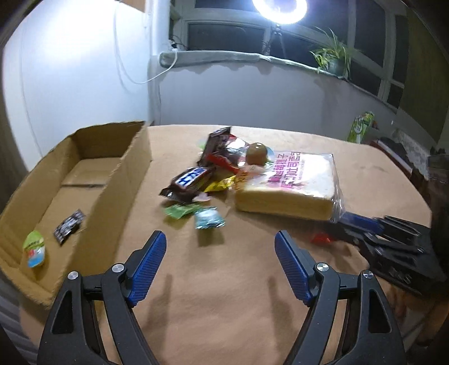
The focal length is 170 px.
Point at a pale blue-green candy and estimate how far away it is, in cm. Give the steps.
Location: (208, 219)
Opposite edges: (194, 219), (221, 216)
Span in the image = sqrt((221 - 194)**2 + (219 - 216)**2) = 27 px
Physical span ~ 2.6 cm
Distance = focal length * physical span / span in the image = 170 * 2.6 / 27 = 16.4 cm
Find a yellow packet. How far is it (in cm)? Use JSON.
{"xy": [222, 184], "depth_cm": 21.5}
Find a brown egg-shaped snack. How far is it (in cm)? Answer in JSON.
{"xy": [255, 153], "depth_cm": 18.8}
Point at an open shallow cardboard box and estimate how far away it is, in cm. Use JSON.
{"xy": [127, 179], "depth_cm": 17.0}
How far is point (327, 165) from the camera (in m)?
0.16
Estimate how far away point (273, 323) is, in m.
0.10
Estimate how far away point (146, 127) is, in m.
0.22
